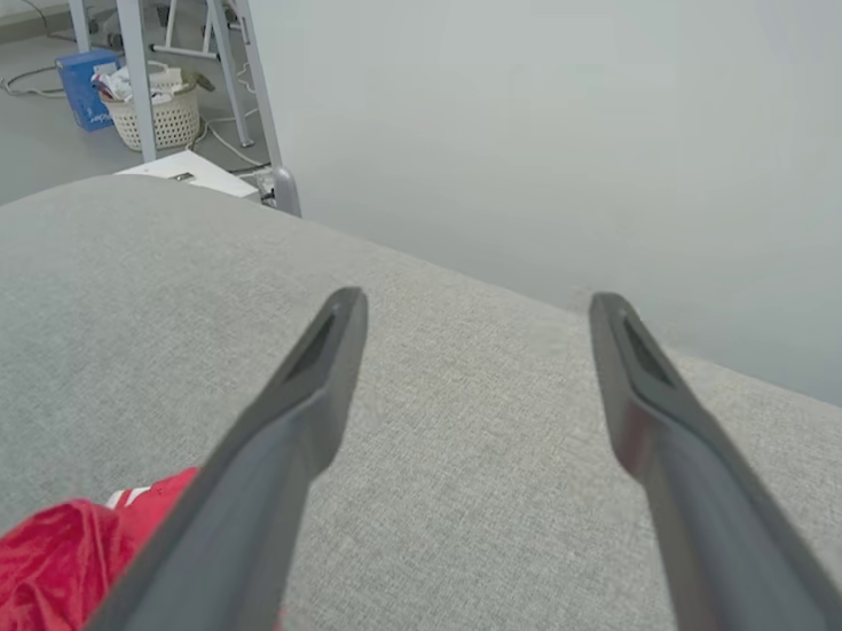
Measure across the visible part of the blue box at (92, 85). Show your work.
Physical span ≈ 22.3 cm
Edge pixels: (85, 52), (102, 127)
Apparent span = √((102 - 85)² + (127 - 52)²) = 77 px
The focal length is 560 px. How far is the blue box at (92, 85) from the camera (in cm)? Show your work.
Depth = focal length × physical span / apparent span = 560 × 22.3 / 77 = 162.2 cm
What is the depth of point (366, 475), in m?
0.276
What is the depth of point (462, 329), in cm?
37.5
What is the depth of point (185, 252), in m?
0.453
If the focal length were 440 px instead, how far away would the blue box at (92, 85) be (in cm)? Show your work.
Depth = focal length × physical span / apparent span = 440 × 22.3 / 77 = 127.4 cm
